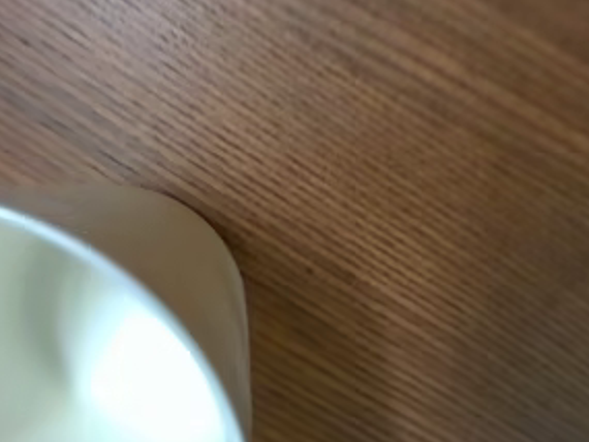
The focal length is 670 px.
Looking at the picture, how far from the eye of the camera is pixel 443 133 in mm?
161

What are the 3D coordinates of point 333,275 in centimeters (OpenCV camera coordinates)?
(1.0, 1.4, 16.8)

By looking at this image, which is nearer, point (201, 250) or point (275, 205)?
point (201, 250)

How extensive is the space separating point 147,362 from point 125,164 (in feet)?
0.16

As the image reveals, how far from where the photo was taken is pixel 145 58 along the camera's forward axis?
0.16 m

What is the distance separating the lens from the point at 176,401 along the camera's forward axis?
16.7cm

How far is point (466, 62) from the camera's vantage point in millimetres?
158

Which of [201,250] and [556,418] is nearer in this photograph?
[201,250]

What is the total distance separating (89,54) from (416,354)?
10.7 centimetres

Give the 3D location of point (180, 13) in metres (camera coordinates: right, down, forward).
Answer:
(-0.026, -0.047, 0.160)

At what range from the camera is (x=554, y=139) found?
15.9 cm

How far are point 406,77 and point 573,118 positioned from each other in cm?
4.2

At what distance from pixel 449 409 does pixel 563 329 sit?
0.04m

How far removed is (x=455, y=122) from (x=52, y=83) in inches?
3.75

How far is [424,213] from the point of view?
16.4cm

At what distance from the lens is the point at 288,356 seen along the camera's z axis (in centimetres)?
17.1

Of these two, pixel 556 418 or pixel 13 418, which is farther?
pixel 556 418

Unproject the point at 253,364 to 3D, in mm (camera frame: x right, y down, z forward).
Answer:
(-10, 37, 172)

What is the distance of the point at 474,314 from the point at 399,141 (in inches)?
1.89

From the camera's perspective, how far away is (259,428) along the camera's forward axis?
175 millimetres

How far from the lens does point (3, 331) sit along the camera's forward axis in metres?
0.15
